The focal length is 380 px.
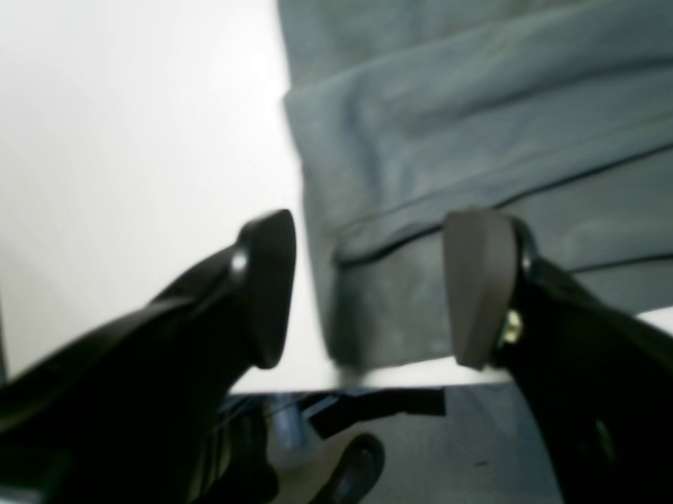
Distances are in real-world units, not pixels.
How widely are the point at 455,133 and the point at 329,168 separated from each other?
5.2 centimetres

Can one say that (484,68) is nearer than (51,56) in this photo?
Yes

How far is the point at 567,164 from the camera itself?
0.412ft

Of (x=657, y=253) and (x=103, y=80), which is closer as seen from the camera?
(x=657, y=253)

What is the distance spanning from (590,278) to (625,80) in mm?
69

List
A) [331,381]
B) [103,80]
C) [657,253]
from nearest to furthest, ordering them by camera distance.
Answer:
[657,253] < [331,381] < [103,80]

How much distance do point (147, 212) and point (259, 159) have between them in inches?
2.81

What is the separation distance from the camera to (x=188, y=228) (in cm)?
19.6

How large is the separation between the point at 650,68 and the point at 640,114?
1.5 cm

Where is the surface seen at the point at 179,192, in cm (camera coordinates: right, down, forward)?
(-7.7, -2.9, 19.9)

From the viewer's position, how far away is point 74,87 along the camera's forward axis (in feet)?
0.760

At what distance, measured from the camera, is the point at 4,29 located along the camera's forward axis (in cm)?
25.9

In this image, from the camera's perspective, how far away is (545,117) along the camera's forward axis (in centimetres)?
12.9

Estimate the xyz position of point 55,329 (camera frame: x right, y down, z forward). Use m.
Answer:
(-0.161, 0.045, 0.237)

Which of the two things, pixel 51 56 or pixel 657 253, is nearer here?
pixel 657 253

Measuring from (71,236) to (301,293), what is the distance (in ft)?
0.494

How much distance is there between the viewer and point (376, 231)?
0.150 metres

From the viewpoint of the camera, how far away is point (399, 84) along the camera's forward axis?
14.9 centimetres

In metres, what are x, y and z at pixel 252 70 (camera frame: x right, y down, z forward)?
(-0.038, -0.084, 0.182)

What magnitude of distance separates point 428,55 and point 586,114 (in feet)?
0.203

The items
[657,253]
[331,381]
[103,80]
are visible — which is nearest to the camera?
[657,253]

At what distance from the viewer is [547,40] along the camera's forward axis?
0.123 metres

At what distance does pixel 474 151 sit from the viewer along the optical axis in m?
0.138
